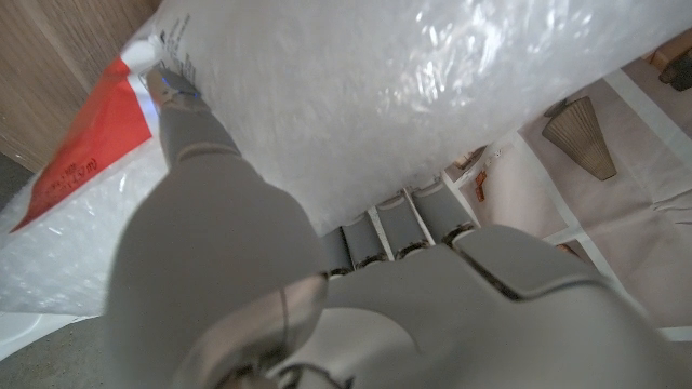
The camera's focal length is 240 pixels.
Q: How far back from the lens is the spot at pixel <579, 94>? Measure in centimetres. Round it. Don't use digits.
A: thirty-eight centimetres
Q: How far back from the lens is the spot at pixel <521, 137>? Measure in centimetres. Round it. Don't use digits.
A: forty-seven centimetres
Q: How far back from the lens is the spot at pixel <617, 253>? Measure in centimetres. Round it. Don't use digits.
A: thirty-eight centimetres
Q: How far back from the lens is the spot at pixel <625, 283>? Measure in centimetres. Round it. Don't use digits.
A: thirty-seven centimetres
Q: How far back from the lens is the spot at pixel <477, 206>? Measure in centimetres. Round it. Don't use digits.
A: fifty-eight centimetres
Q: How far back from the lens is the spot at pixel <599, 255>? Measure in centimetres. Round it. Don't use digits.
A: forty centimetres
